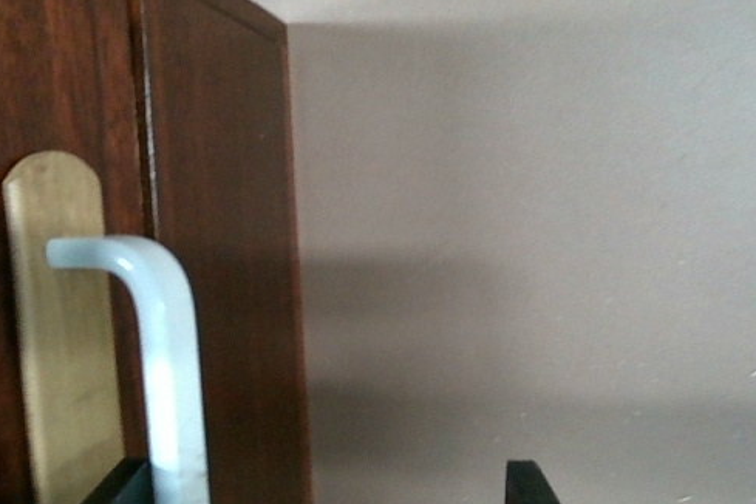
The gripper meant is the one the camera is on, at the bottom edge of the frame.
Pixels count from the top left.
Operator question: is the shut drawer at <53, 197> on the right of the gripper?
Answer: Nope.
